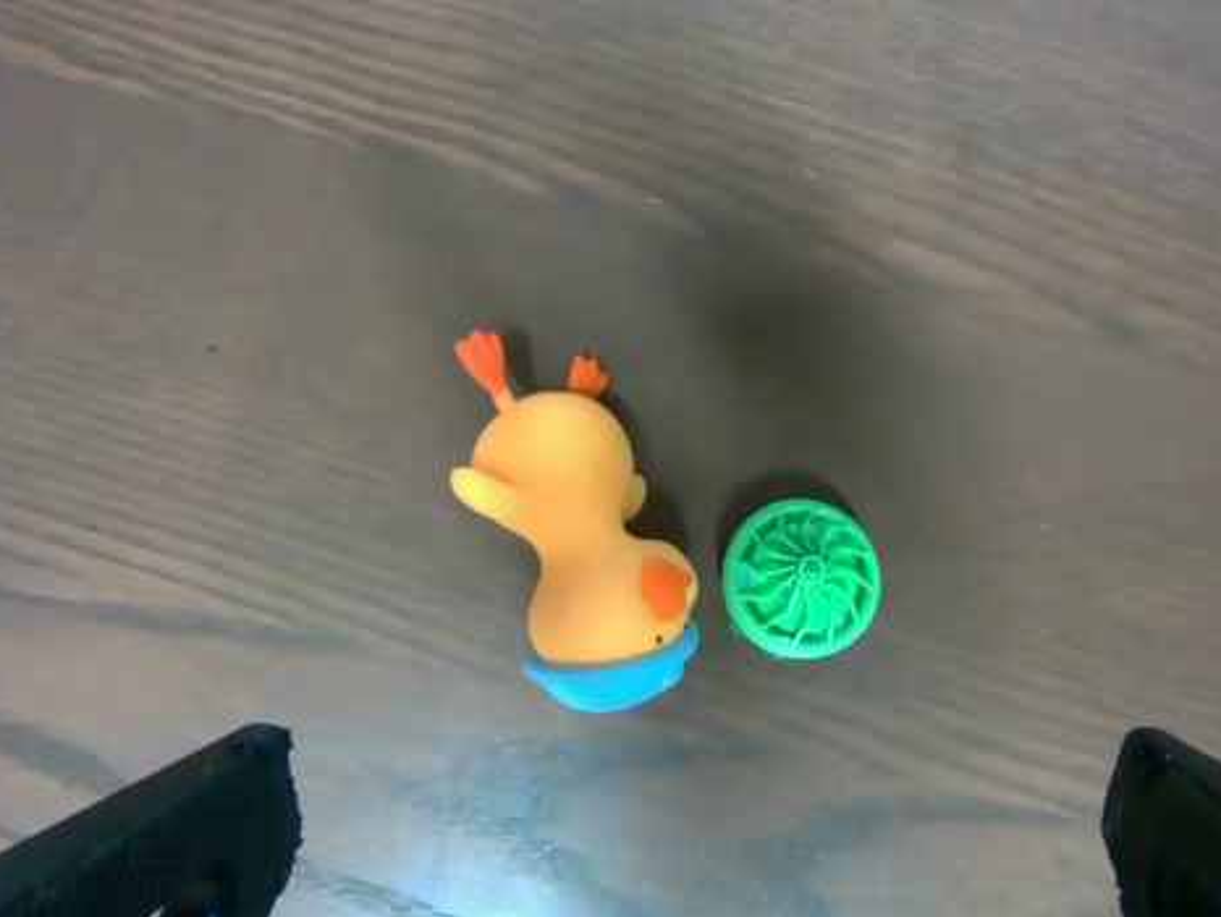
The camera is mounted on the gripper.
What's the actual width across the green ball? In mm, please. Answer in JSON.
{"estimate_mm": 52}
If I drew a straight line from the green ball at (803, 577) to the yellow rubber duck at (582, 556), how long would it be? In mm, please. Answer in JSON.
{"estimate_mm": 71}
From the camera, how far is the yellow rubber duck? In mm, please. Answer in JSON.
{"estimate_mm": 251}
